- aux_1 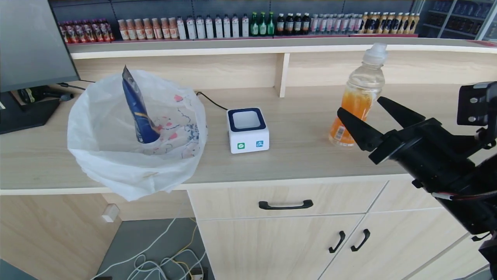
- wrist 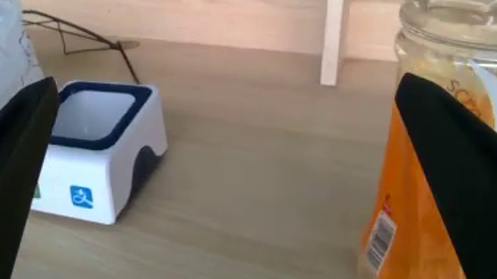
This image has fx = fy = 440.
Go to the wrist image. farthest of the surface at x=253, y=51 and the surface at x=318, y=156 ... the surface at x=253, y=51
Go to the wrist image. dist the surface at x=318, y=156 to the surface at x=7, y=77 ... 31.9cm
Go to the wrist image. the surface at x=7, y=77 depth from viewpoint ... 40.7cm
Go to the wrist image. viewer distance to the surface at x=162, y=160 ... 43.1cm
